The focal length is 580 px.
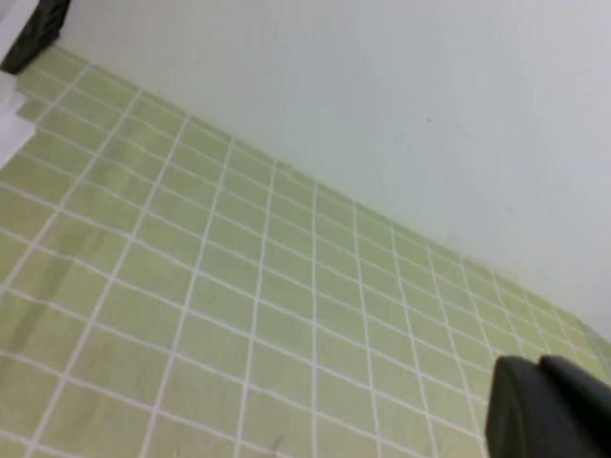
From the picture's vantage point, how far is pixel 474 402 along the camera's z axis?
42.0 cm

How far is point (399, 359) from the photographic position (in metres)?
0.41

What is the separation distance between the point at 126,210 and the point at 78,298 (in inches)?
3.22

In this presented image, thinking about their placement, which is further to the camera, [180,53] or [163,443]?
[180,53]

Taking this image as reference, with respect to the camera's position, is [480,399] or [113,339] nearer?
[113,339]

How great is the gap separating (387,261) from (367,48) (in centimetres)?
17.4

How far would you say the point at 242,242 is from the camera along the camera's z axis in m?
0.40

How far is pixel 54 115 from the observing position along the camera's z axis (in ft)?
1.28

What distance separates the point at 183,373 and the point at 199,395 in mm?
14

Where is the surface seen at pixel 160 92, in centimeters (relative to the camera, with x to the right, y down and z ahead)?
(-12.0, -11.3, 48.4)

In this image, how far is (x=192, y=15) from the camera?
0.46 m

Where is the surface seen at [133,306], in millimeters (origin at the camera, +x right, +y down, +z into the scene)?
(-91, 41, 309)

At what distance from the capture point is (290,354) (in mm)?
349

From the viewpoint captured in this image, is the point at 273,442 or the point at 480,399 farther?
the point at 480,399

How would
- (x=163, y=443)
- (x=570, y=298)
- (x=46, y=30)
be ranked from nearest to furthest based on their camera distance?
(x=163, y=443)
(x=46, y=30)
(x=570, y=298)

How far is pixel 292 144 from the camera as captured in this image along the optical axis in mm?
512

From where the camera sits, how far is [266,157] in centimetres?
50.8

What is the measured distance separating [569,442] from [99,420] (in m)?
0.22

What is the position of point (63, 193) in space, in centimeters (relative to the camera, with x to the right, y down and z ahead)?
(-14.2, -2.1, 34.1)

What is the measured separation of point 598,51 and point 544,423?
0.45m

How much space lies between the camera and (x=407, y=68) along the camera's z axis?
1.552 ft

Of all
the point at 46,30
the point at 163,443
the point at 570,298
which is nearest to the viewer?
the point at 163,443

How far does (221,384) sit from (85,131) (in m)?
0.20
